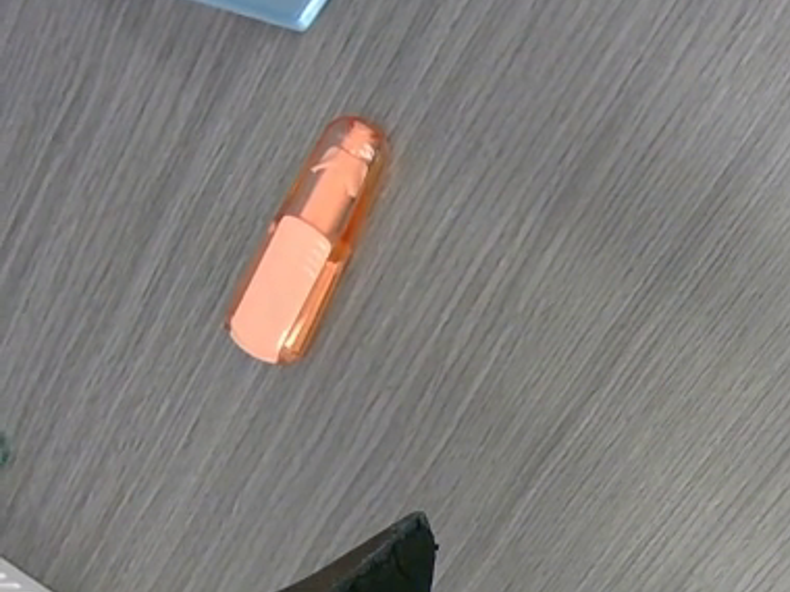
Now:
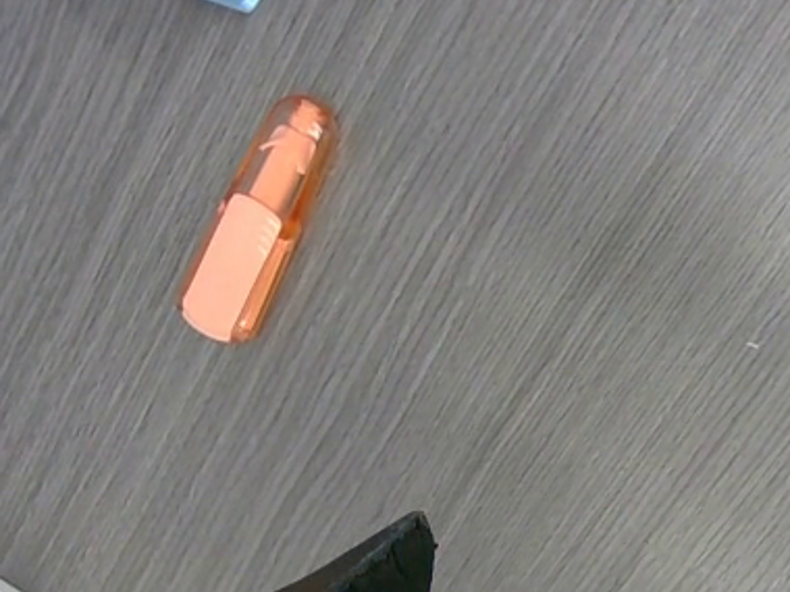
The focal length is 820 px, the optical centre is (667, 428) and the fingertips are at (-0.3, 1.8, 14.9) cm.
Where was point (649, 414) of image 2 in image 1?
[698, 446]
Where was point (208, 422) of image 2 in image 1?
[253, 440]
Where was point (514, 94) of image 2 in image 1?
[570, 118]
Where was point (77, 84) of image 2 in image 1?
[131, 99]
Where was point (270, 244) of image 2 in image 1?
[319, 267]
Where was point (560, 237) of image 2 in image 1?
[613, 265]
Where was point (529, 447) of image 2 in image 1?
[575, 475]
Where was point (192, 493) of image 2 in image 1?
[235, 510]
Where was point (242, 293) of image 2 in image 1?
[289, 316]
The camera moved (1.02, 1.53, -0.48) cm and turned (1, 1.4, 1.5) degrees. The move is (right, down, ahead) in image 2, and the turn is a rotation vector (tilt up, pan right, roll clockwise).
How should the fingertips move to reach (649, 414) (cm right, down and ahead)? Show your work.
Match in image 1: (698, 446)
Lens distortion: small
Without the rotation = (698, 446) rotated by (-1, -1.4, -1.5) degrees = (679, 460)
Parallax in y = 460 - 414 = 46 px
Pixels from centre = 460 - 428 = 32 px
Depth = (focal length * move down - pixels from centre * move ahead) / parallax = (820 * 1.53 - 32 * (-0.48)) / 46 = (1254.6 - (-15.36)) / 46 = 1269.96 / 46 = 27.6 cm
Right of the camera = (x - centre x) * depth / focal length = (649 - 667) * 27.6 / 820 = -0.6 cm
Down from the camera = (y - centre y) * depth / focal length = (414 - 428) * 27.6 / 820 = -0.5 cm
From the fingertips = (right, down, depth) - fingertips = (-0.6, -0.5, 27.6) - (-0.3, 1.8, 14.9) = (-0.3, -2.3, 12.7) cm
If I closed now, would that point be between the fingertips? no
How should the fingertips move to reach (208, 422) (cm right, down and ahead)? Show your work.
Match in image 1: (253, 440)
Lens distortion: small
Without the rotation = (253, 440) rotated by (-1, -1.4, -1.5) degrees = (228, 466)
Parallax in y = 466 - 422 = 44 px
Pixels from centre = 466 - 428 = 38 px
Depth = (focal length * move down - pixels from centre * move ahead) / parallax = (820 * 1.53 - 38 * (-0.48)) / 44 = (1254.6 - (-18.24)) / 44 = 1272.84 / 44 = 28.9 cm
Right of the camera = (x - centre x) * depth / focal length = (208 - 667) * 28.9 / 820 = -16.2 cm
Down from the camera = (y - centre y) * depth / focal length = (422 - 428) * 28.9 / 820 = -0.2 cm
From the fingertips = (right, down, depth) - fingertips = (-16.2, -0.2, 28.9) - (-0.3, 1.8, 14.9) = (-15.9, -2.0, 14.0) cm
If I closed now, would that point be between the fingertips? no
